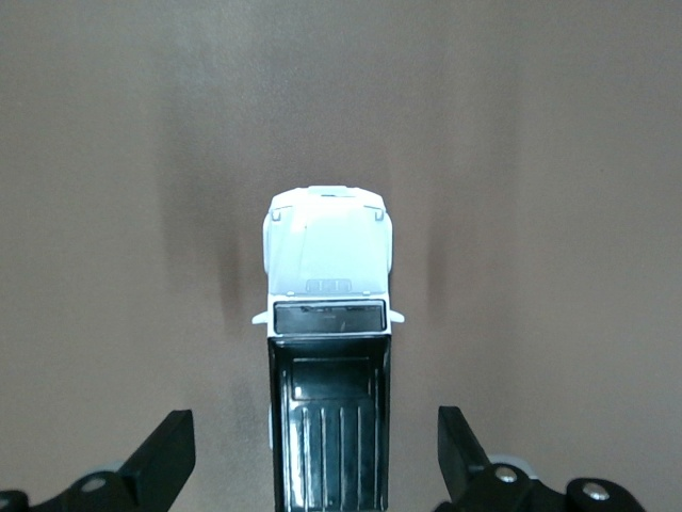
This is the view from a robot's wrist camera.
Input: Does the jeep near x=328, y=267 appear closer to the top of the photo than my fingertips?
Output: yes
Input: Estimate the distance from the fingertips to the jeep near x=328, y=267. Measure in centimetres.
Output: 6.0 cm
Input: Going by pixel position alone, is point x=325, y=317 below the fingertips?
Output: no
